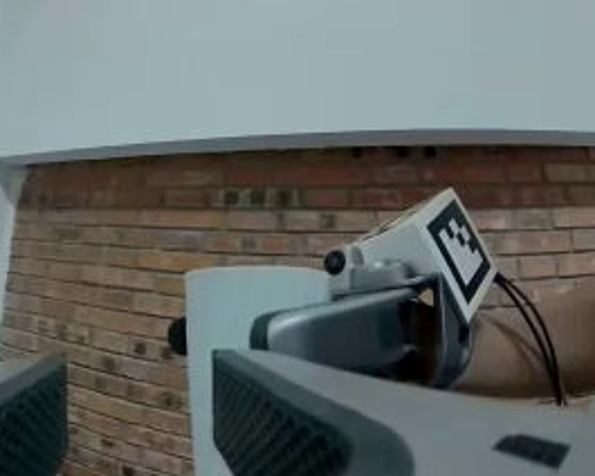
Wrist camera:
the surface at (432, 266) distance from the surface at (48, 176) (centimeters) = 109.1
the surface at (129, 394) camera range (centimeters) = 79.0
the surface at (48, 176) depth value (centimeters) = 85.8
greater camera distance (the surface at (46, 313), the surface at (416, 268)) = surface at (46, 313)
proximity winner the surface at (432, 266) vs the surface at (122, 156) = surface at (432, 266)
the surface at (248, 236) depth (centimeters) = 86.1
